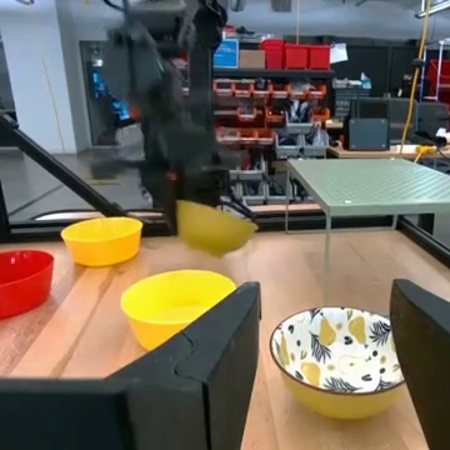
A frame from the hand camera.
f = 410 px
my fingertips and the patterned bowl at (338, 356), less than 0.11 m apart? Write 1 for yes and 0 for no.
0
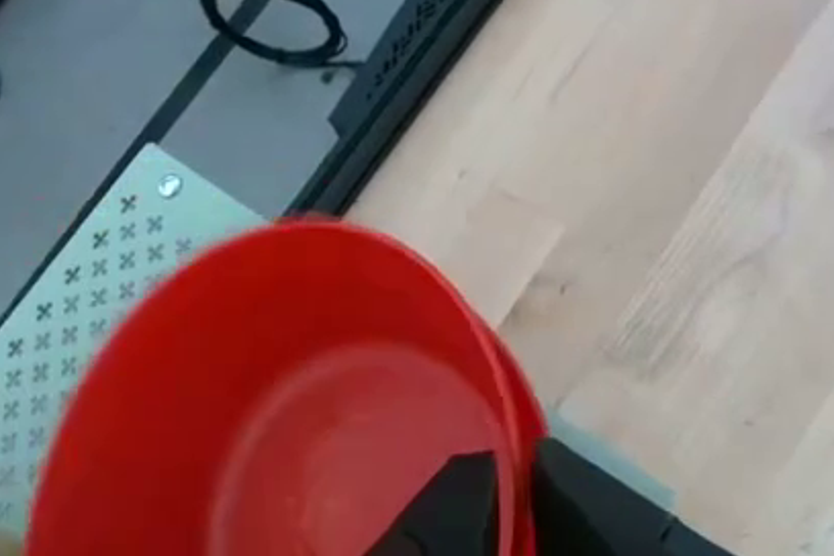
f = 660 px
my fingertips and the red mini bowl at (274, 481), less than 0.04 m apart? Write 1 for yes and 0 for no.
0
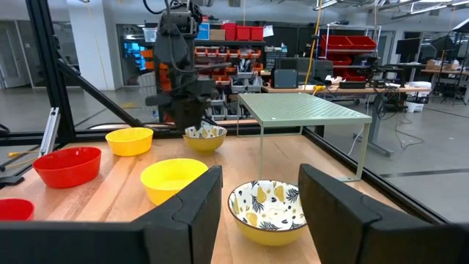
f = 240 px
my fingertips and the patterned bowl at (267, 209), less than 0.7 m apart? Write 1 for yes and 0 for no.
1
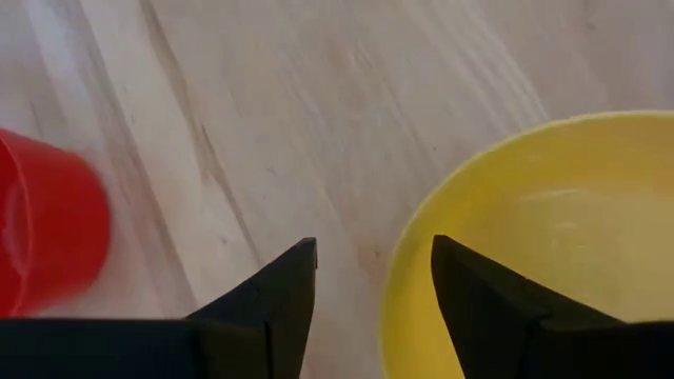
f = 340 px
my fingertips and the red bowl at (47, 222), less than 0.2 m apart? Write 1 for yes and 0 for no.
1
